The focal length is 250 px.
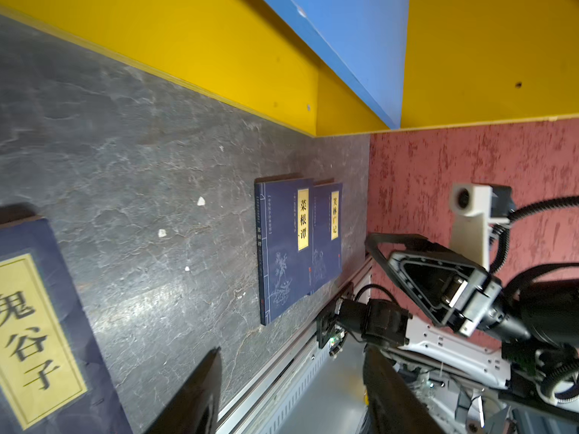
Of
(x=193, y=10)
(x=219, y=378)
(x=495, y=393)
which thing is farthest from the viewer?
(x=495, y=393)

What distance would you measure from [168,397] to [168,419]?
228mm

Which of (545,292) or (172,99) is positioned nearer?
(172,99)

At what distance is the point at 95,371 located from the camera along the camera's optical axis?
0.566 feet

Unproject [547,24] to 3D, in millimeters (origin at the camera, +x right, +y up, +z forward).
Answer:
(280, 195, 270)

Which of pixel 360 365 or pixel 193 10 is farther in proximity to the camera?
pixel 360 365

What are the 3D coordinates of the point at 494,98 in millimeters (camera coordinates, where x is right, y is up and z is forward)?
(246, 133, 300)

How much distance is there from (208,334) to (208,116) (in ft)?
0.71

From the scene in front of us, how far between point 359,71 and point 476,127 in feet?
2.08

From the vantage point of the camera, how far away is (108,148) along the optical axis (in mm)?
187

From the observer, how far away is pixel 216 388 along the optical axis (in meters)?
0.09

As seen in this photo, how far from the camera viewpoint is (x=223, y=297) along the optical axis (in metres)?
0.29

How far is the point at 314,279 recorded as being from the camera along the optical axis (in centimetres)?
46.8

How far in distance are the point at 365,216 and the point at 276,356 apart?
0.47 metres

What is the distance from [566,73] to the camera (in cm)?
26.5

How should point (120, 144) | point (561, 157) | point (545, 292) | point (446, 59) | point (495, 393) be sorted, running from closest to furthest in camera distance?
point (120, 144), point (545, 292), point (446, 59), point (495, 393), point (561, 157)

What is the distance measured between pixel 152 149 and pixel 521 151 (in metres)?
0.80

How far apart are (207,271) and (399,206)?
2.220 feet

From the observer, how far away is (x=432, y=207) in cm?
73.6

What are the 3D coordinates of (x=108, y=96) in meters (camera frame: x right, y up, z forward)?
(-0.130, 0.081, 0.184)

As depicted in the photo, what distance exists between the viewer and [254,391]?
0.36 metres

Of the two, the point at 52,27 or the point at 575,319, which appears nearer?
the point at 52,27

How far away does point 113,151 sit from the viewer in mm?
189
